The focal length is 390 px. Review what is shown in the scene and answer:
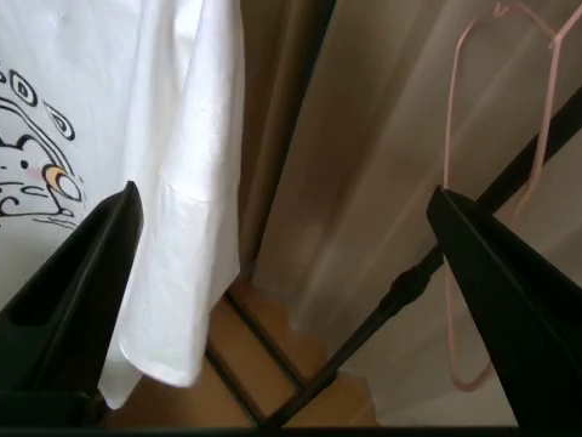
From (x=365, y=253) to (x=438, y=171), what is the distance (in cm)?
29.8

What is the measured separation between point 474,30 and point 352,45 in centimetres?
18.7

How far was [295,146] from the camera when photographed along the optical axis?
0.829 metres

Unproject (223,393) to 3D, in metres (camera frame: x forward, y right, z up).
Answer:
(1.107, -0.194, -0.501)

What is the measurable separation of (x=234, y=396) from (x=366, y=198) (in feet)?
2.313

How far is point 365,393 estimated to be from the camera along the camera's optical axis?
1192 mm

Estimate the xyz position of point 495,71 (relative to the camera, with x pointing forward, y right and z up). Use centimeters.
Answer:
(55.5, 27.6, 20.1)

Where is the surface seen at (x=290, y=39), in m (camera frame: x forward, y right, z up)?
(0.697, -0.002, 0.319)

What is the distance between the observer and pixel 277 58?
2.415 ft

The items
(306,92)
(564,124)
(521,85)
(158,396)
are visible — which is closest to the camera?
(564,124)

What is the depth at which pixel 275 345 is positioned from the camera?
1201 millimetres

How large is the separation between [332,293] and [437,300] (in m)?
0.307

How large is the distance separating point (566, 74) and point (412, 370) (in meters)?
0.746

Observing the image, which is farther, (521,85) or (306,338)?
(306,338)

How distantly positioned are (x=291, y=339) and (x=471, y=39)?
3.133 feet

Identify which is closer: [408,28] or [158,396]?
[408,28]

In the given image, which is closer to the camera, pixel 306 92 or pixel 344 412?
pixel 306 92

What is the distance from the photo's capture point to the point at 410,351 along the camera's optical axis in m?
0.988

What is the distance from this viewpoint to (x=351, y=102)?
2.360 feet

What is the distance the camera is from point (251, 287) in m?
1.298

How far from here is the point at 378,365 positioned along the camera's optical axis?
44.28 inches

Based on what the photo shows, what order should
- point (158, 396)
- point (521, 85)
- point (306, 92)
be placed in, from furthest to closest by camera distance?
point (158, 396), point (306, 92), point (521, 85)

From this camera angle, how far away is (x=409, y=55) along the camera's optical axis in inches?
23.60
